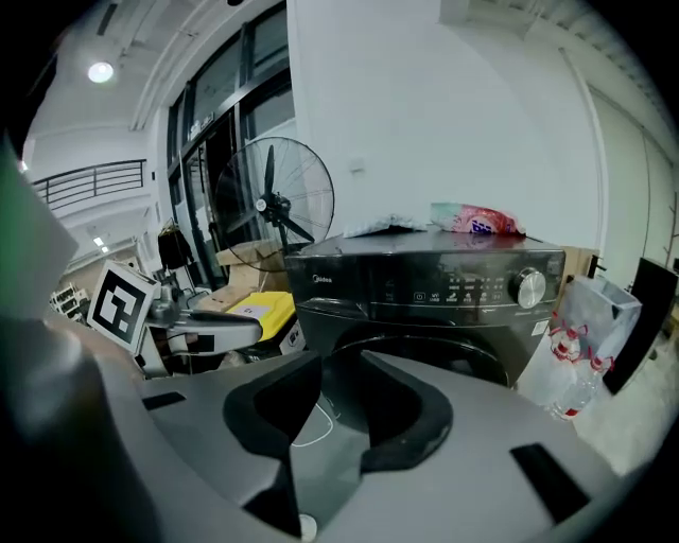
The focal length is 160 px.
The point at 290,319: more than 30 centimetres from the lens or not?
Yes
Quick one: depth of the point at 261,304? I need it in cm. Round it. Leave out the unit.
76
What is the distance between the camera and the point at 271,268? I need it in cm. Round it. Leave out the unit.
125
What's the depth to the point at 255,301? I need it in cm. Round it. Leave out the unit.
80
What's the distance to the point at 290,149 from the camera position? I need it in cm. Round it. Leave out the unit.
71
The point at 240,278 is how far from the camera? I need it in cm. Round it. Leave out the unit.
130
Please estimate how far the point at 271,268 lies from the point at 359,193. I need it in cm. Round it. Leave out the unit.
88
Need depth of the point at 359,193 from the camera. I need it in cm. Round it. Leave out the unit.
91
